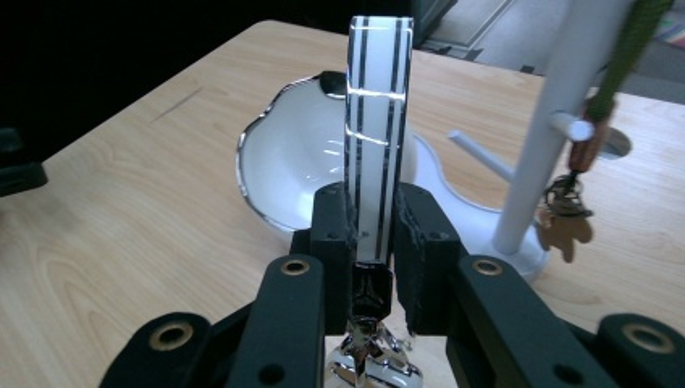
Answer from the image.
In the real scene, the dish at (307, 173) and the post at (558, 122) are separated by 202mm, point to point.
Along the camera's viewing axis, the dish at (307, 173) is 313mm out.
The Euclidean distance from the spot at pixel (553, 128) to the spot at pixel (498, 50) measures 1633mm.
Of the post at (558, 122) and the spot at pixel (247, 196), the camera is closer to the post at (558, 122).
